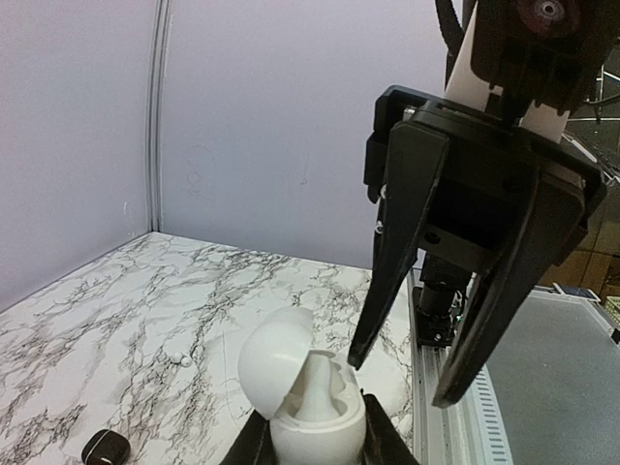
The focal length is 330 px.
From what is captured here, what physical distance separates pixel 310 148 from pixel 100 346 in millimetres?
601

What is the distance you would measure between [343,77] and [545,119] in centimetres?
66.7

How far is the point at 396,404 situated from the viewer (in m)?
0.371

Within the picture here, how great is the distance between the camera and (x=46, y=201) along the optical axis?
52.4 cm

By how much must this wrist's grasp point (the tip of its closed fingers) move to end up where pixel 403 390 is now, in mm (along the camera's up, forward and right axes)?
(-149, 301, 116)

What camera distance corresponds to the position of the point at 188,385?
0.370 m

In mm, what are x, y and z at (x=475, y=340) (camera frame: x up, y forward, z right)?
(-29, 84, 46)

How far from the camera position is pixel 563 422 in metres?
0.318

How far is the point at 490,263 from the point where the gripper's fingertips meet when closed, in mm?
95

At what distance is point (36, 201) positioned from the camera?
495 millimetres

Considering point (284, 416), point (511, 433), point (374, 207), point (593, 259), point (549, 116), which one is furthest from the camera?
point (593, 259)

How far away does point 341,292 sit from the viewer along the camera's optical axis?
64.3cm

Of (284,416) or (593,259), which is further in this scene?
(593,259)

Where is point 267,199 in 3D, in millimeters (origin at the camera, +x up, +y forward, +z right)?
(101, 817, -121)

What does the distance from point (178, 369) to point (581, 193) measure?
455 mm

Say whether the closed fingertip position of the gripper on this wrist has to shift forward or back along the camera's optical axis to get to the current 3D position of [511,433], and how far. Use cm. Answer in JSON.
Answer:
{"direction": "forward", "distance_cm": 22.4}

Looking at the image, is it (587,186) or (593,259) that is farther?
(593,259)

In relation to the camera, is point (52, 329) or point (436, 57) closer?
point (52, 329)

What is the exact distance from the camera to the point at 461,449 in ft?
0.985

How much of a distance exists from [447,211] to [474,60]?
0.074 metres

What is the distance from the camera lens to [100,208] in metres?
0.689

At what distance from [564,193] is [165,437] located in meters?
0.394

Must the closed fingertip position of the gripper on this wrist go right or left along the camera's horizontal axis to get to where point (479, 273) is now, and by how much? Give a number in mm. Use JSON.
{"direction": "right", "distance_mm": 74}

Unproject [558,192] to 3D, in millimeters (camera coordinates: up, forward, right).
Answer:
(15, 84, 78)

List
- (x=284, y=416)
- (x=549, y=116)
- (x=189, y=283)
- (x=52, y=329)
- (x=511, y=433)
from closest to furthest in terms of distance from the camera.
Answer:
(x=284, y=416) < (x=549, y=116) < (x=511, y=433) < (x=52, y=329) < (x=189, y=283)

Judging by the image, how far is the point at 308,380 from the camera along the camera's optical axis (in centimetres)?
7.5

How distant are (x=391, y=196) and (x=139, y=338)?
47.7 centimetres
